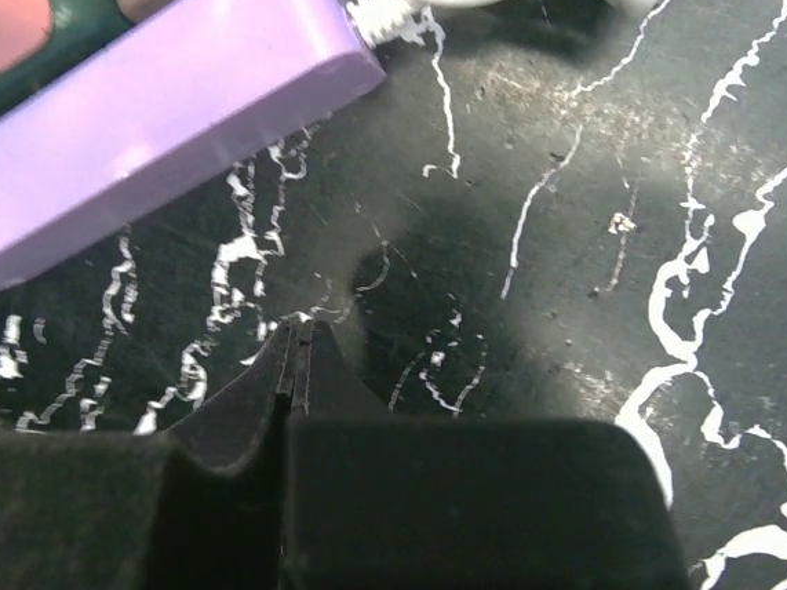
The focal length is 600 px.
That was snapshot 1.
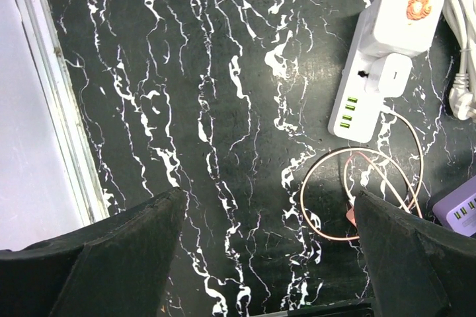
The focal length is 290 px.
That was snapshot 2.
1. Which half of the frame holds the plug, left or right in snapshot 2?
right
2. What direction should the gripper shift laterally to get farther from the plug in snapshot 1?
right
